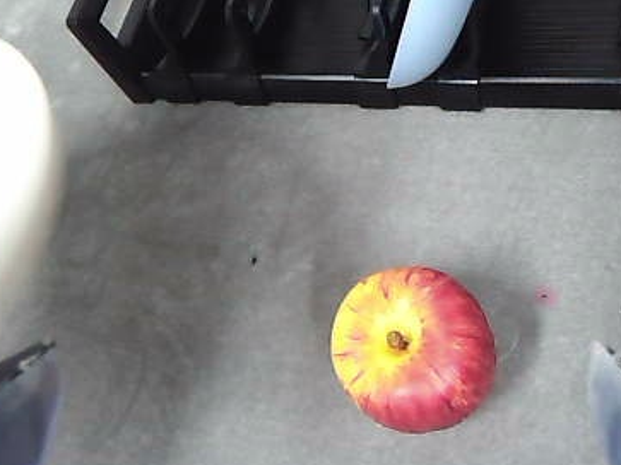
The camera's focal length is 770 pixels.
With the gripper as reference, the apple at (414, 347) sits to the right.
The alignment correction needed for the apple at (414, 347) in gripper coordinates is 3.0 cm to the right and 9.6 cm down.
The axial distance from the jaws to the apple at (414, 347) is 16.5 cm.
